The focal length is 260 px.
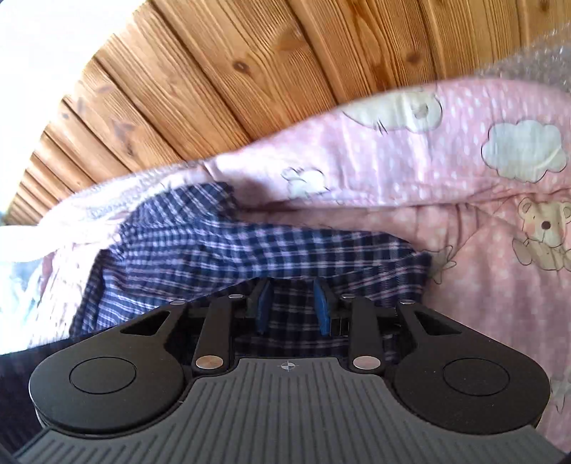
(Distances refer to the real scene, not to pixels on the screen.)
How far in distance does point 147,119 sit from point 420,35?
10.62 inches

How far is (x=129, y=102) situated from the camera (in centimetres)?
21.7

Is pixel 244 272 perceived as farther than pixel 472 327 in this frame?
Yes

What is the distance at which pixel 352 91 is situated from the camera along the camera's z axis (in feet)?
0.641

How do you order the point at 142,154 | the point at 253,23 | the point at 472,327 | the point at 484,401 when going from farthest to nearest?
the point at 142,154, the point at 253,23, the point at 472,327, the point at 484,401

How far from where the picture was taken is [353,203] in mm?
186

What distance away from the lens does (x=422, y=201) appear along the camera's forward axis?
162 mm

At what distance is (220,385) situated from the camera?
0.049 metres

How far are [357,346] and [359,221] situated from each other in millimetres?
128

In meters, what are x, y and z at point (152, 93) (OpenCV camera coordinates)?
(-0.140, -0.130, 0.210)

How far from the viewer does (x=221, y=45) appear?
0.171m

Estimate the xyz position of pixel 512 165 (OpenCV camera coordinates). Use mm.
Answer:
(140, -39, 124)

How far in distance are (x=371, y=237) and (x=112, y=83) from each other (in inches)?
11.17

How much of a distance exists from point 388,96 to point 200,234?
179 mm

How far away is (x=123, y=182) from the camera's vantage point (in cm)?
32.3

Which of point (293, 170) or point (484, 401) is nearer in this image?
point (484, 401)

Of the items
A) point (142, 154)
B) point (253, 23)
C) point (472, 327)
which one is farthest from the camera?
point (142, 154)

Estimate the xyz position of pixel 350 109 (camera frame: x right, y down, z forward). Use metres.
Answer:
(0.040, -0.082, 0.172)

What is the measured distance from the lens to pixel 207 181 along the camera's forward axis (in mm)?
245

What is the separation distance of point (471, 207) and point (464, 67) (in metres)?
0.119

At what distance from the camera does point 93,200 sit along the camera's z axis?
351 millimetres

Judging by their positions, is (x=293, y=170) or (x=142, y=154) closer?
(x=293, y=170)

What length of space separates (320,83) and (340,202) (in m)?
0.101
